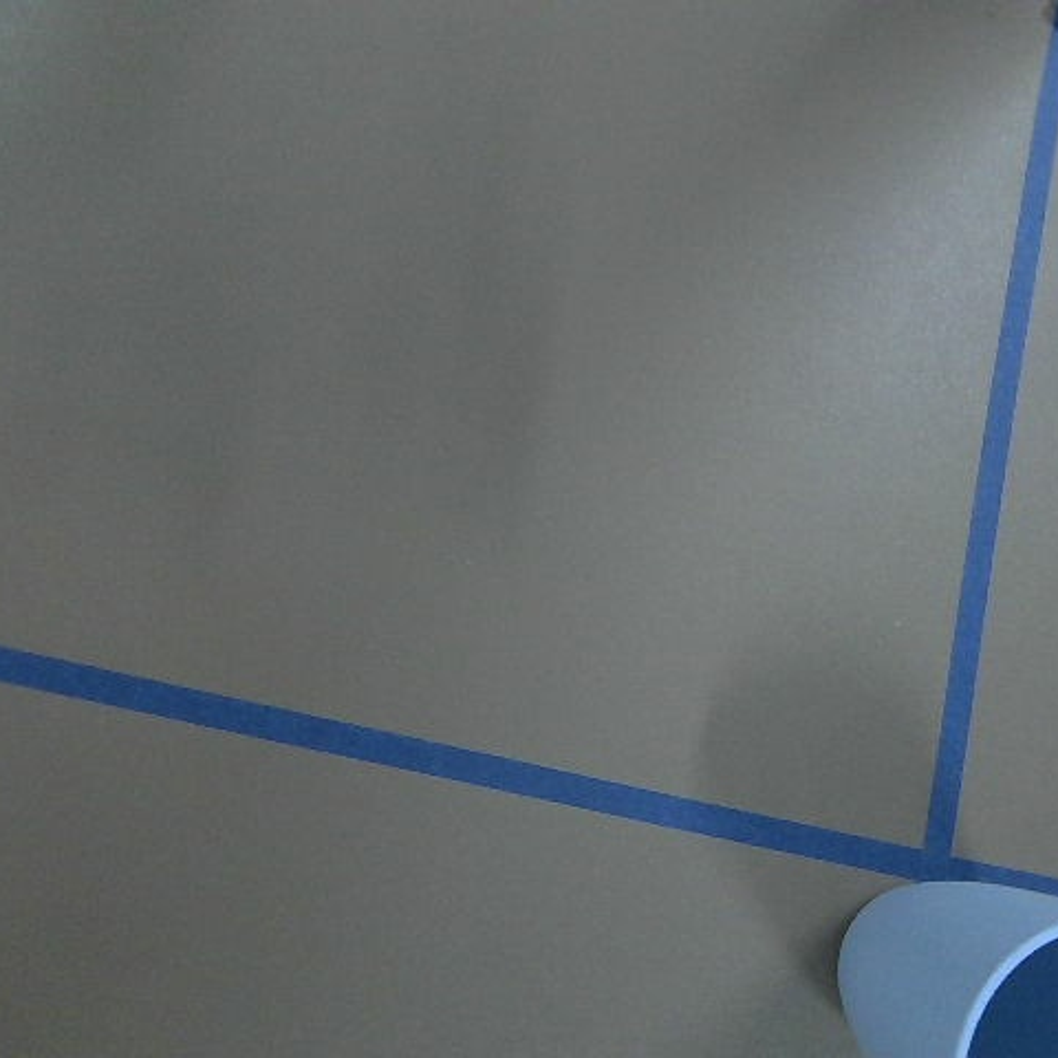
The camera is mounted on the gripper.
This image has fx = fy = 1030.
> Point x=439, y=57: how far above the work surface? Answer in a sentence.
Its height is 0.0 cm.
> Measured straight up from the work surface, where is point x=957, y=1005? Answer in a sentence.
It's 9.3 cm up.
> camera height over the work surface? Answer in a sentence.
The camera is at 33.3 cm.
